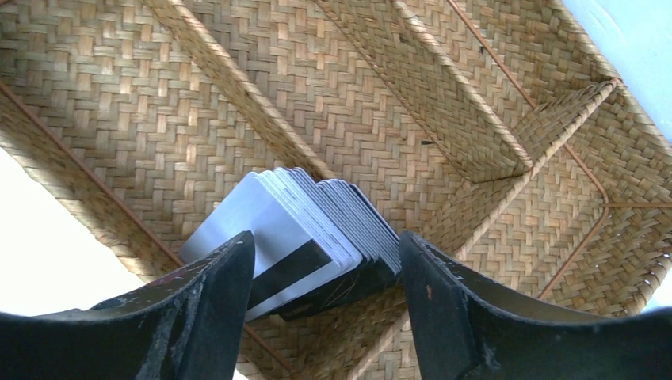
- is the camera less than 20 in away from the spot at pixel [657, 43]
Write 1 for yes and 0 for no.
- 1
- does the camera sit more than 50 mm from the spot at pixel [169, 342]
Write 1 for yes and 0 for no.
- 1
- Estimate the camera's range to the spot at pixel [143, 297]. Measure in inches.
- 3.1 in
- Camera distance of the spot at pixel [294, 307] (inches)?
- 7.5 in
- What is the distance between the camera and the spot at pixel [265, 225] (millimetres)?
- 147 mm
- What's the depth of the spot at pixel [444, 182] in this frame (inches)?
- 9.1 in
